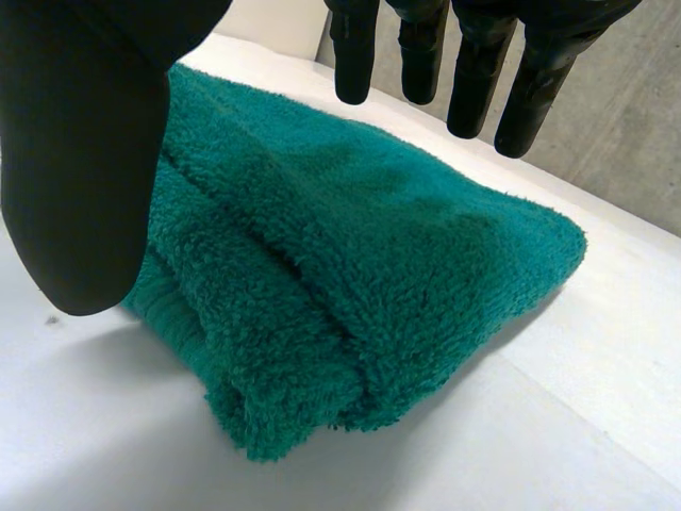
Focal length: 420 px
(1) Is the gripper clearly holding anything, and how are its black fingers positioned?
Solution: It doesn't appear to be holding anything; its black fingers are open above the scene.
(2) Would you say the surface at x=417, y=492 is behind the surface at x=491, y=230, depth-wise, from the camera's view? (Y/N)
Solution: N.
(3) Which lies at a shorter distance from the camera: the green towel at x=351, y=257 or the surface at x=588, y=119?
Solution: The green towel at x=351, y=257.
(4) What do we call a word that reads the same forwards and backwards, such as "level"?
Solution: It is called a palindrome.
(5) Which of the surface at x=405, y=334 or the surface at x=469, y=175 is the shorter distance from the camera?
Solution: The surface at x=405, y=334.
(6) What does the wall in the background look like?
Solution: It is a plain grey wall that looks like concrete.
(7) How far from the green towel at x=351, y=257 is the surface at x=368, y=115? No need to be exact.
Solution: About 0.47 m.
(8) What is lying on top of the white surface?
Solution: A folded teal towel
